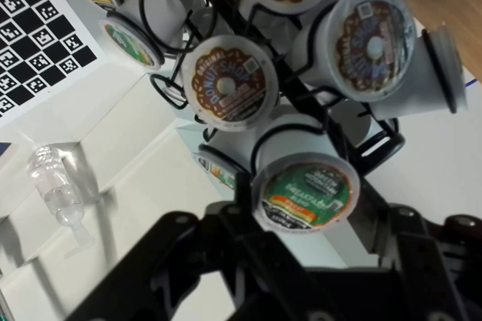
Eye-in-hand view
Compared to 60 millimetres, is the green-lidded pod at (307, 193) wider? no
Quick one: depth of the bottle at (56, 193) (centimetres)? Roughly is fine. 55 centimetres
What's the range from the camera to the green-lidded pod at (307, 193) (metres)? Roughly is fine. 0.14 metres
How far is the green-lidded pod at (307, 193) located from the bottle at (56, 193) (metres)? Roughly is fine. 0.53 metres
